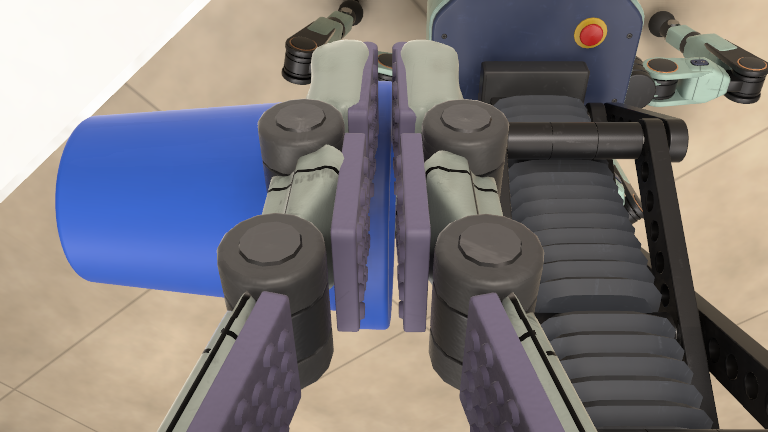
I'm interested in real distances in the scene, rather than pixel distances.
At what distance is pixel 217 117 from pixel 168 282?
0.04m

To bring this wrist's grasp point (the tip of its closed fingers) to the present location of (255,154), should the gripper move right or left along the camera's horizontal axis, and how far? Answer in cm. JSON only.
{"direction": "left", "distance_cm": 3.0}

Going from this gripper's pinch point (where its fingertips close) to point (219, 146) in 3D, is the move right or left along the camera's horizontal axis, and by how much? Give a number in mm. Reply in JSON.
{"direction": "left", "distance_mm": 38}

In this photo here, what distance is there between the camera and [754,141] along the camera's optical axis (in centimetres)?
149.6

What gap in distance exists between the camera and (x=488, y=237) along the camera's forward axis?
0.316 feet

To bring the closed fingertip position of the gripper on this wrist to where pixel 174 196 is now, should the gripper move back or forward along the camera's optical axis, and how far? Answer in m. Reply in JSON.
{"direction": "forward", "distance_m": 0.023}

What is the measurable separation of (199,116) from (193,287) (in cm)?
4.2

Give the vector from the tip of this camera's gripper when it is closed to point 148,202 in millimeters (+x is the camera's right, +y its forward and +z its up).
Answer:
(-55, 24, -14)

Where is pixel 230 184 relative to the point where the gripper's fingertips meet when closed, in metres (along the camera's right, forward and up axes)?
(-0.035, 0.022, -0.010)

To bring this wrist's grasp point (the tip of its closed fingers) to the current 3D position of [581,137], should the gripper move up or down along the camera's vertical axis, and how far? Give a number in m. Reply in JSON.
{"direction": "up", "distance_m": 0.074}

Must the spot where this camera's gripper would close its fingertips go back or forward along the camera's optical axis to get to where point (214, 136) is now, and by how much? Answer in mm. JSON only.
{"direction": "forward", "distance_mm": 27}

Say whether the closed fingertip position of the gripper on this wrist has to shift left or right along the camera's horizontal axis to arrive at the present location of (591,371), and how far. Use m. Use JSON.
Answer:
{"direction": "right", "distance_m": 0.189}

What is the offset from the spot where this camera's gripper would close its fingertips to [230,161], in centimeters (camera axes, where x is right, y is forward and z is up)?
(-3.5, 2.3, -0.4)

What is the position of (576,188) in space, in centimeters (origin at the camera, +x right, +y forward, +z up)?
(23.0, 84.2, 3.3)

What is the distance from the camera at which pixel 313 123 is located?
0.388 ft

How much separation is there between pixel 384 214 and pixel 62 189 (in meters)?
0.08

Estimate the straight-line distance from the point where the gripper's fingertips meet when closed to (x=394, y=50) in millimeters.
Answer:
17

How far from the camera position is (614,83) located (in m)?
1.08

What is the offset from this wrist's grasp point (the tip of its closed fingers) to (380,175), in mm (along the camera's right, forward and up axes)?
(-1, 14, -8)

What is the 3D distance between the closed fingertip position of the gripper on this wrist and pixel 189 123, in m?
0.06
